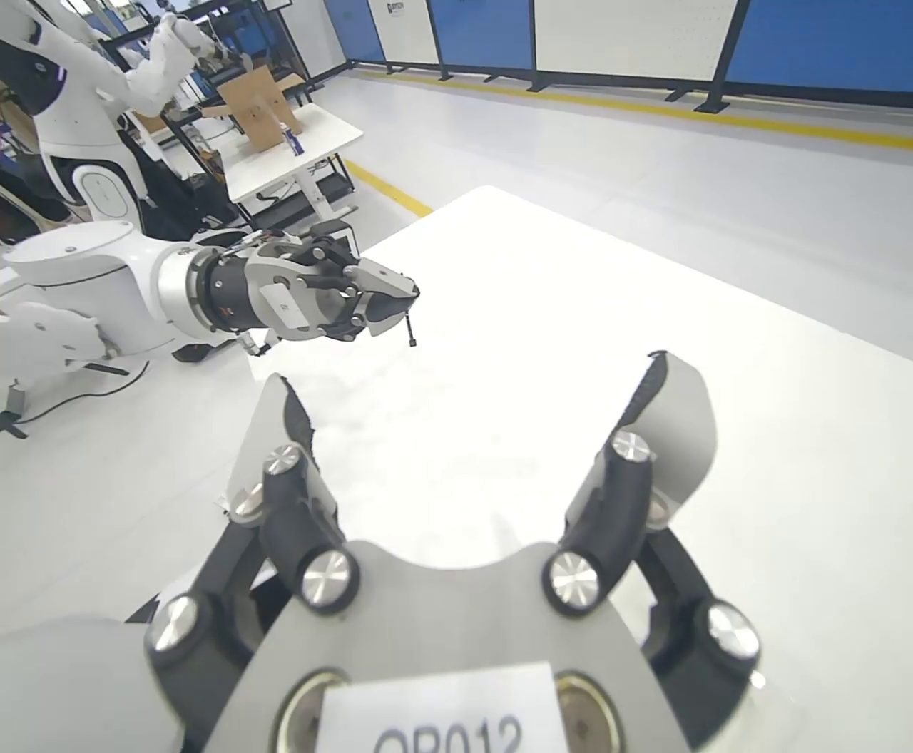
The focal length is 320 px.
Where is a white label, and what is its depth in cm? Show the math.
Location: (277, 294)
Endpoints: (269, 284), (300, 326)
Apparent span = √((300 − 269)² + (326 − 284)²) = 52 px
Real span ≈ 3.8 cm
Distance from the camera = focal length × real span ÷ apparent span = 320 × 3.8 ÷ 52 = 23.4 cm
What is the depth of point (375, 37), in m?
3.759
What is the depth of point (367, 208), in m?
2.175
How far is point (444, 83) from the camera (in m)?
3.149
